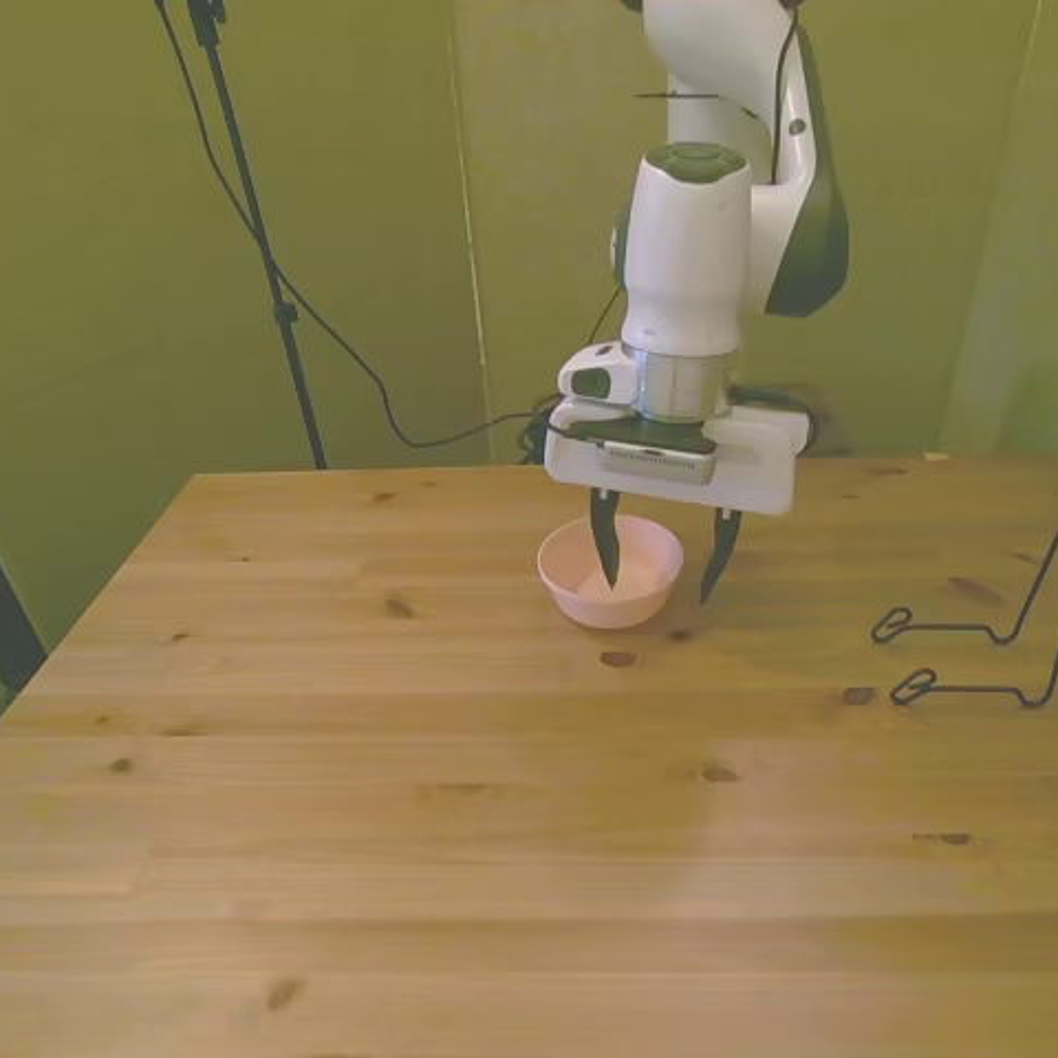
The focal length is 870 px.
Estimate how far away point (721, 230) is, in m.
0.573
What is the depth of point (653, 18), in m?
0.732
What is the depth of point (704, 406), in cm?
63.1
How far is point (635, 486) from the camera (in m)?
0.694
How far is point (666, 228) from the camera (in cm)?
57.4
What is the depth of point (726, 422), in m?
0.647
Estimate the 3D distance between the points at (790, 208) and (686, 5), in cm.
20.6
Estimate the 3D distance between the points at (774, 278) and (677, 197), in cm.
12.8
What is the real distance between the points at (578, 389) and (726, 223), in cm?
15.9
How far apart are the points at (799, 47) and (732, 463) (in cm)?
34.6
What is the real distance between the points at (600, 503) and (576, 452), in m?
0.050
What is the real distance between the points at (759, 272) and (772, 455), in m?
0.139
